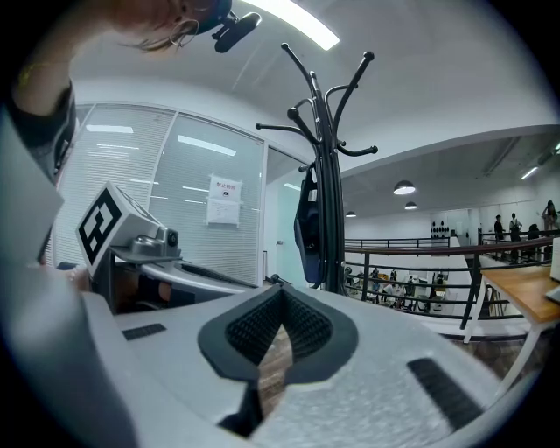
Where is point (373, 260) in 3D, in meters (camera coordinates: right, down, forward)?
(3.279, 1.429, 4.069)

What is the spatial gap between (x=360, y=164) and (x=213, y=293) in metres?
2.150

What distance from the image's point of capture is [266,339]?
0.077 meters

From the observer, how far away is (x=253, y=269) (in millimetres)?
1393

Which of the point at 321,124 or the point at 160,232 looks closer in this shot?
the point at 160,232

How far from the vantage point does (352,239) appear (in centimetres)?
546.8

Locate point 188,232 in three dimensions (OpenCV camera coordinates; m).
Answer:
(-0.840, 0.106, 1.040)

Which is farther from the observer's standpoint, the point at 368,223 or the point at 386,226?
the point at 368,223

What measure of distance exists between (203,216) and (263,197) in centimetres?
69.9

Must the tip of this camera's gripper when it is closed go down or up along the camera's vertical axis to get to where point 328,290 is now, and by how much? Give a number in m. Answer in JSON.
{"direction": "down", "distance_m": 0.097}

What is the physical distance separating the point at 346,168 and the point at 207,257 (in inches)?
85.75

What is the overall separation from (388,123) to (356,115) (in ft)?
1.868

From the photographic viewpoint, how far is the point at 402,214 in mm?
3964

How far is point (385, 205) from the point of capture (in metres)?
4.106

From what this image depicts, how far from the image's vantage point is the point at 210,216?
45.53 inches

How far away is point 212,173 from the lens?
1187 millimetres

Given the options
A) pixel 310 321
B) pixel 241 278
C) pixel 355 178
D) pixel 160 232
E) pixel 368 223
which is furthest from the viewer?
pixel 368 223

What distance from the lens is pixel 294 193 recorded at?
2.315m

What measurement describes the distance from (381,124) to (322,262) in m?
2.239

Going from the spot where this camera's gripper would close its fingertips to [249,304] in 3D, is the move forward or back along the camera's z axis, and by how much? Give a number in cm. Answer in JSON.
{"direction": "back", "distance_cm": 3.5}

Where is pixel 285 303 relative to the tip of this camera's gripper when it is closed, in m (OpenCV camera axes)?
(0.010, 0.014, -0.011)

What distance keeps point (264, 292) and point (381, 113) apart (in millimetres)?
2494

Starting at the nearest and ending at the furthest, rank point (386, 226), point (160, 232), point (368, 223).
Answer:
point (160, 232) < point (386, 226) < point (368, 223)

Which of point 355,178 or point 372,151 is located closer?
point 372,151

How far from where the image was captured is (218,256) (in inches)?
46.57

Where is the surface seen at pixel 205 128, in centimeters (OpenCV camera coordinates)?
(-83.2, -100.5, 113.8)

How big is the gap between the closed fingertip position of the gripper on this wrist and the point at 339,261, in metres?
0.187
